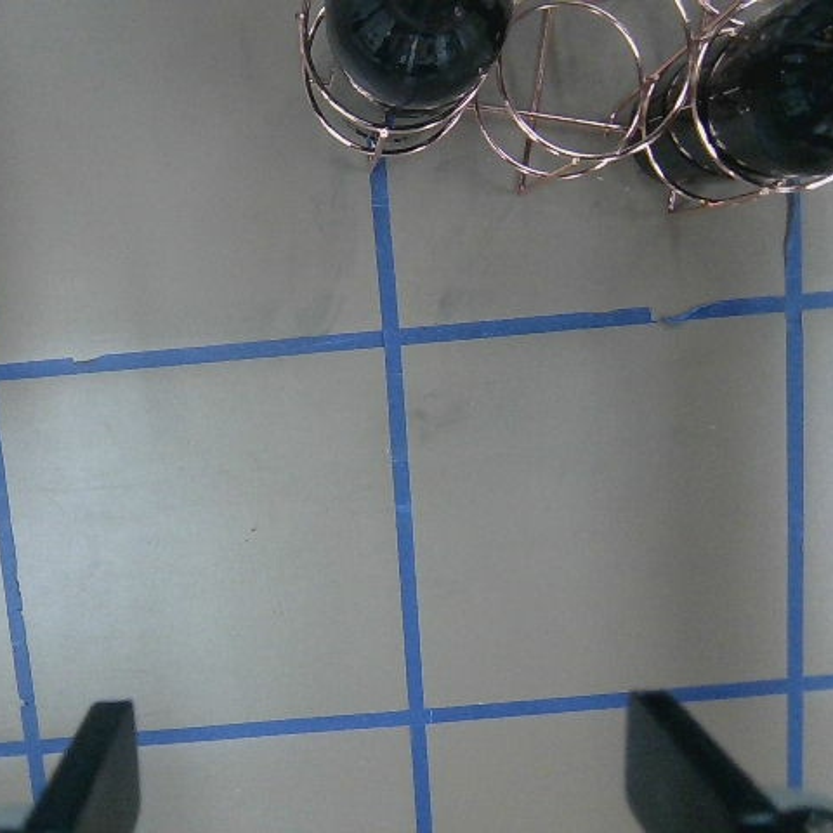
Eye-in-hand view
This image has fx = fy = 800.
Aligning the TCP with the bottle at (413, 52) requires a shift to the right.
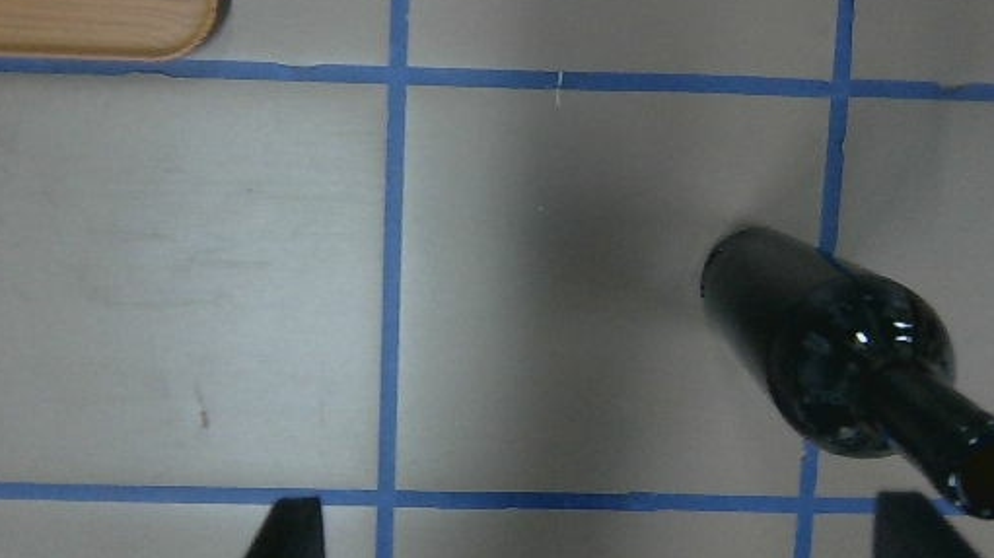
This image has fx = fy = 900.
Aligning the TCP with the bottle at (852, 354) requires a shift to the right.
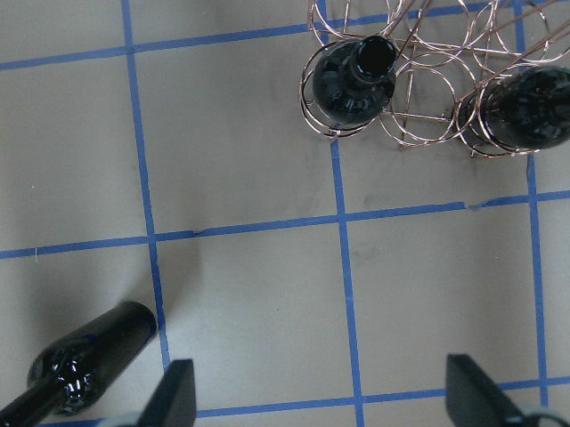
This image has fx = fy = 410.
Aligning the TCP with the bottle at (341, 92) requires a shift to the right.
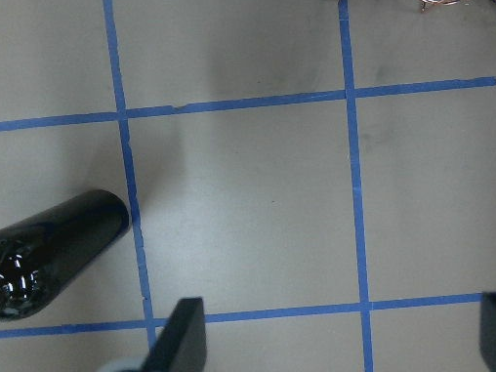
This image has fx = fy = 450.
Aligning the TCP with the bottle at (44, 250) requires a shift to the left.
